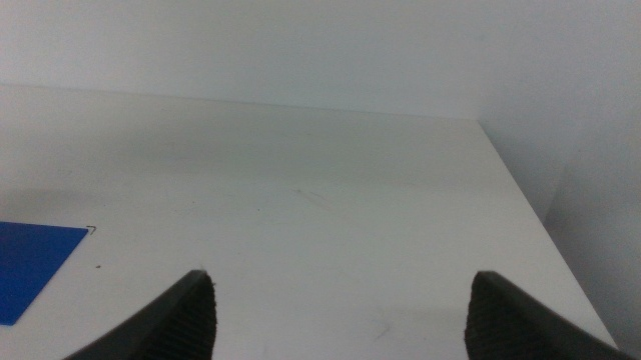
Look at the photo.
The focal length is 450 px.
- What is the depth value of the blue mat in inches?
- 13.9 inches
